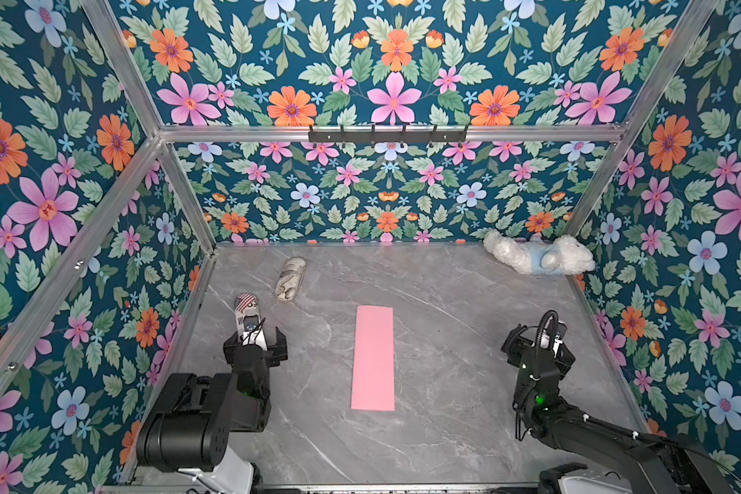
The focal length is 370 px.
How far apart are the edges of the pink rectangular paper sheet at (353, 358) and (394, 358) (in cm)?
10.8
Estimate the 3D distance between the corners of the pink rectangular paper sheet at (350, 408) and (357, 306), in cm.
29.2
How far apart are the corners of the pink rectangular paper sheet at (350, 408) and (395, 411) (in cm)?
10.7
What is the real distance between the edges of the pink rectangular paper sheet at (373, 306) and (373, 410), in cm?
29.7
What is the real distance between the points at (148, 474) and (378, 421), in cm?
51.3
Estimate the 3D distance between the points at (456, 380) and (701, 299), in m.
0.541
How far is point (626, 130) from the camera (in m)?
0.926
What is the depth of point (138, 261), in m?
0.916
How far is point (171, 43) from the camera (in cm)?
80.0
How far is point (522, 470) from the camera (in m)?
0.800
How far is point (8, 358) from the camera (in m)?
0.544
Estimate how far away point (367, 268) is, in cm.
116.6
